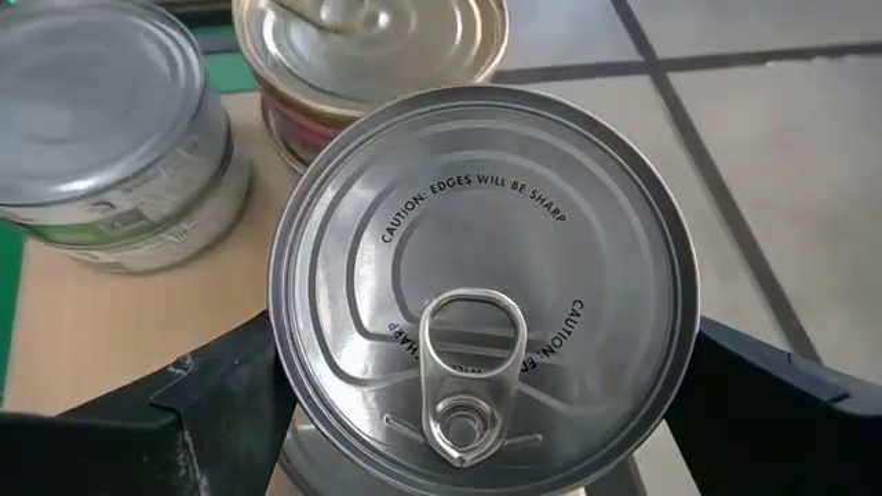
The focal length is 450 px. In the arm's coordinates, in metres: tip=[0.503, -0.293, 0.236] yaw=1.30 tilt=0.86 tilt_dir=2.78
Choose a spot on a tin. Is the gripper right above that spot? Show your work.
Tin: at (483, 298)
Spot straight below the gripper: (484, 325)
Gap right in the picture ≈ -0.004 m
Gap up in the picture ≈ -0.001 m
Picture right, in the arm's axes = (cos(yaw), sin(yaw)) = (cos(1.30), sin(1.30)) = (0.267, 0.964)
Picture up, in the arm's axes = (-sin(yaw), cos(yaw)) = (-0.964, 0.267)
Move = gap right × picture right + gap up × picture up = -0.004 × (0.267, 0.964) + (-0.001) × (-0.964, 0.267) = (0.000, -0.004) m
Goal = tip + move = (0.503, -0.293) + (0.000, -0.004) = (0.503, -0.297) m
Distance to move = √(0.000² + (-0.004)²) = 0.004 m
Lined up (within 0.02 m)? 0.004 < 0.02, so yes
